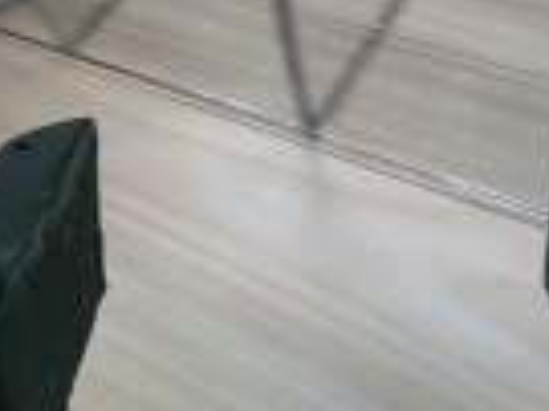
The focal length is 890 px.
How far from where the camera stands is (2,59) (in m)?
0.256

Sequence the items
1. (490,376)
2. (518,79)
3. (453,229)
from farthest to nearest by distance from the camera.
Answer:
(518,79), (453,229), (490,376)

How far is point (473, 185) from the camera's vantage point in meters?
0.209

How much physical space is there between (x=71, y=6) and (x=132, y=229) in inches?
3.47

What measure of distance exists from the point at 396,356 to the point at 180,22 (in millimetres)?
120

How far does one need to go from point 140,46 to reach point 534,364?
0.138 metres

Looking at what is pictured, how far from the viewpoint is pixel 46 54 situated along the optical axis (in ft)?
0.834

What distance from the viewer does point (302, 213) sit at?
0.211m

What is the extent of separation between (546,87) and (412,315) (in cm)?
7.3

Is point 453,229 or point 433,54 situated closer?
point 453,229

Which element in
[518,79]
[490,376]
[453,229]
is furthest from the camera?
[518,79]

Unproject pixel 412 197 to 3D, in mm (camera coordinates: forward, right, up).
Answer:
(209, 32, 2)

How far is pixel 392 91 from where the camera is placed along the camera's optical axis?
228 mm

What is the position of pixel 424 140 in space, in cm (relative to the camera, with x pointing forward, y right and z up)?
(21.8, 3.7, 1.6)

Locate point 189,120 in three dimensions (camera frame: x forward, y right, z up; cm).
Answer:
(23.2, -2.3, 2.3)

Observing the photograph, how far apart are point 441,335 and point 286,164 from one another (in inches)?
2.28

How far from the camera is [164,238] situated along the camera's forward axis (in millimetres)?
212

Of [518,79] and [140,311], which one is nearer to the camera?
[140,311]

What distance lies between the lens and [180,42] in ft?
0.818

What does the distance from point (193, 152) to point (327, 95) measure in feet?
0.125

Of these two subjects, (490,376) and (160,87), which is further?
(160,87)

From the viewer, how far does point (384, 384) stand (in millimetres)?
184

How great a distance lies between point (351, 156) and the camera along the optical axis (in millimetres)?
218
